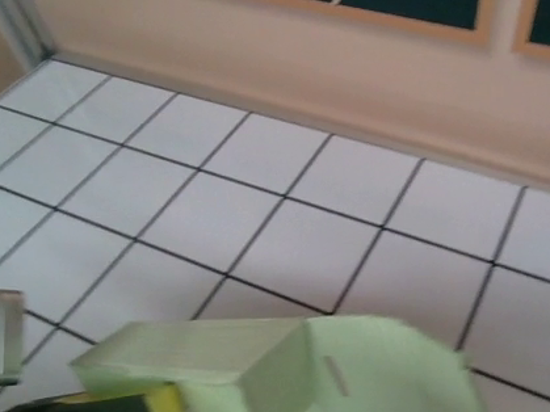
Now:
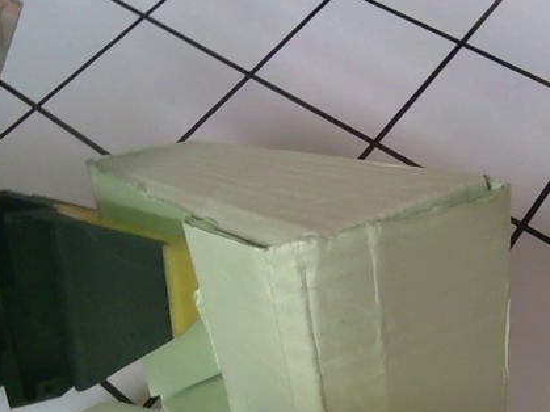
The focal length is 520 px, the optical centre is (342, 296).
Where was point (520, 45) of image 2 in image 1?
[425, 222]
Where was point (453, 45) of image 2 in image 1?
[376, 230]
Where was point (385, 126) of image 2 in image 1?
[337, 301]
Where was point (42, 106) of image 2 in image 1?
[63, 325]
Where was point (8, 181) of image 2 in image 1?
[43, 392]
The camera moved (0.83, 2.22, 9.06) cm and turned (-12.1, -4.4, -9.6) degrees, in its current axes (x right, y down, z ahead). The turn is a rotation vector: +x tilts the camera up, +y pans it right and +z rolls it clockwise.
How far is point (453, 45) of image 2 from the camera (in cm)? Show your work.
Same point in image 1: (376, 230)
Lens distortion: small
Without the rotation = (376, 230) rotated by (12.1, 4.4, 9.6) degrees = (440, 124)
Disparity in y = 124 − 45 = 79 px
Pixels from centre = 124 − 296 = -172 px
Depth = (focal length × move down − pixels from centre × move ahead) / disparity = (520 × 2.22 − (-172) × 9.06) / 79 = (1154.4 − (-1558.32)) / 79 = 2712.72 / 79 = 34.3 cm
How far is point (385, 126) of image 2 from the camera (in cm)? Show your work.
Same point in image 1: (337, 301)
Lens distortion: small
Without the rotation = (337, 301) rotated by (12.1, 4.4, 9.6) degrees = (386, 193)
Disparity in y = 193 − 126 = 67 px
Pixels from centre = 193 − 296 = -103 px
Depth = (focal length × move down − pixels from centre × move ahead) / disparity = (520 × 2.22 − (-103) × 9.06) / 67 = (1154.4 − (-933.18)) / 67 = 2087.58 / 67 = 31.2 cm
